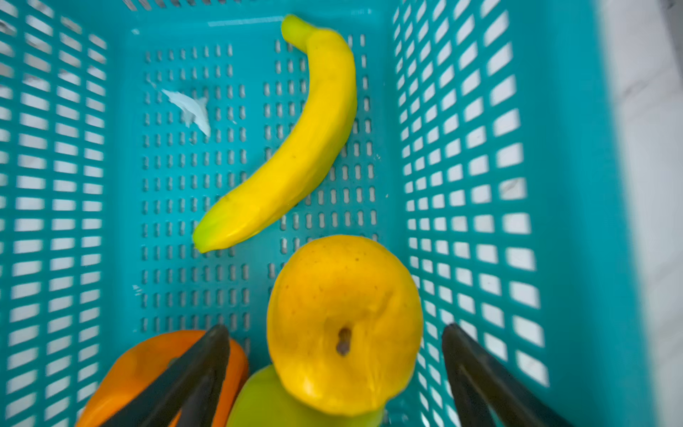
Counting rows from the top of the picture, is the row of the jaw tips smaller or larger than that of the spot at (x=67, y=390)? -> smaller
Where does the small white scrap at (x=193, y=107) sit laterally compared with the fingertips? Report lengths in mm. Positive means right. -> -96
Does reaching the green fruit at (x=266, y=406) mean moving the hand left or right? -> left
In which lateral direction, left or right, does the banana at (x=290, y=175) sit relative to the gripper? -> left
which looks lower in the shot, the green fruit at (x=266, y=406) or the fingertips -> the green fruit at (x=266, y=406)
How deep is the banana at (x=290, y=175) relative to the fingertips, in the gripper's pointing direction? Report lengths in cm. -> 7.1
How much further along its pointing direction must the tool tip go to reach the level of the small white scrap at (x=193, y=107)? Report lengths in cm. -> 11.9
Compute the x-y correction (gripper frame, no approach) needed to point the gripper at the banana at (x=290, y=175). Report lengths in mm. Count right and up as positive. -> -23, 37
